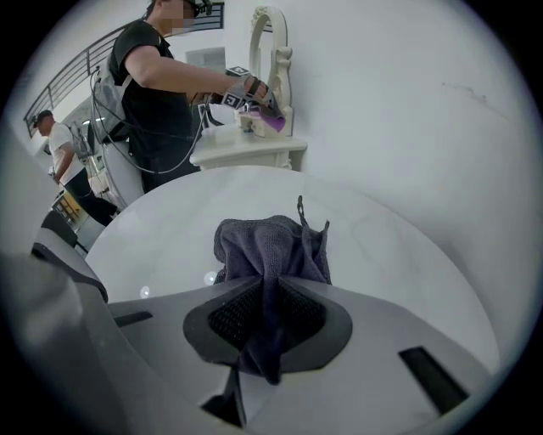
distance from pixel column 288, row 160 to the dark grey cloth @ column 271, row 242: 48.7 centimetres
further back: pixel column 209, row 134 or the dark grey cloth @ column 271, row 242: pixel column 209, row 134
range pixel column 321, row 161 to pixel column 315, row 166: 4.6 centimetres
pixel column 314, row 135 observed depth: 42.8 centimetres
farther of pixel column 321, row 161 and pixel column 366, row 187: pixel column 321, row 161
farther from lens, pixel column 153, row 218 or pixel column 315, row 166: pixel column 315, row 166
depth of pixel column 288, row 160: 52.2 centimetres
